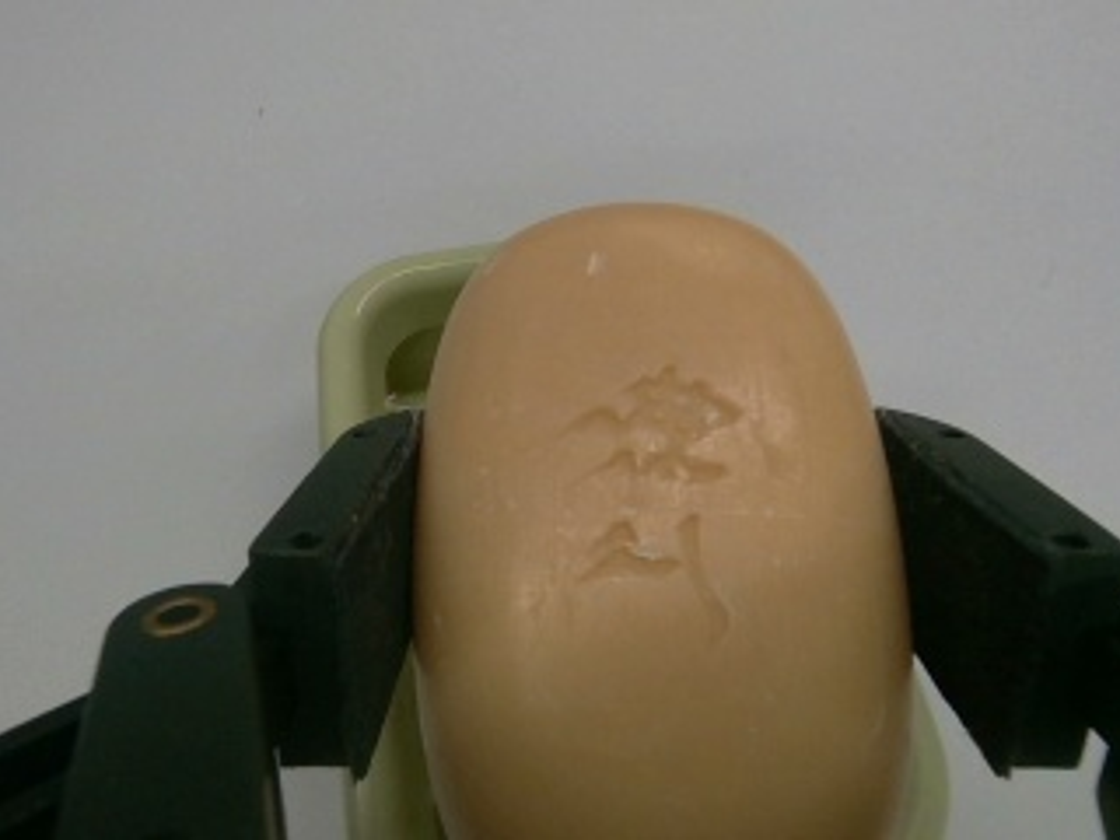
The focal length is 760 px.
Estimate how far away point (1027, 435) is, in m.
0.166
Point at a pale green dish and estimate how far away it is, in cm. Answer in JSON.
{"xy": [390, 313], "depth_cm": 14.6}
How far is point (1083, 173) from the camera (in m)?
0.203
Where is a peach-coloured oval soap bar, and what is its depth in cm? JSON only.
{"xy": [663, 596], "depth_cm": 7.2}
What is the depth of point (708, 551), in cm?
7.4
